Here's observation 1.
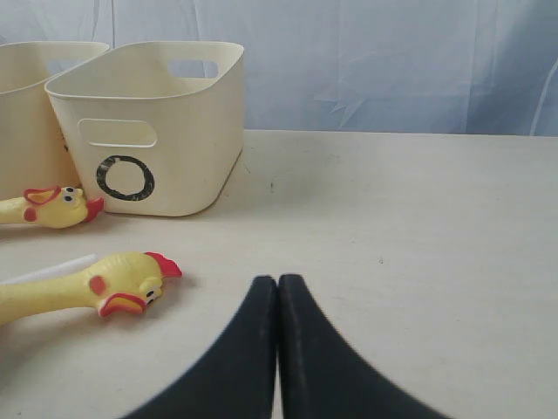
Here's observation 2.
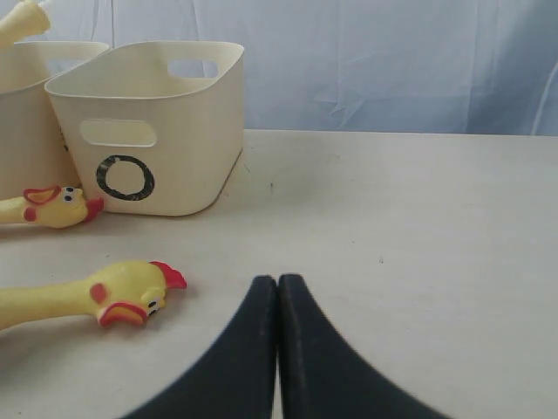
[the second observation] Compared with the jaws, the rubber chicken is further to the left in the image.
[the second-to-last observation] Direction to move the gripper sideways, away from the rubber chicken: right.
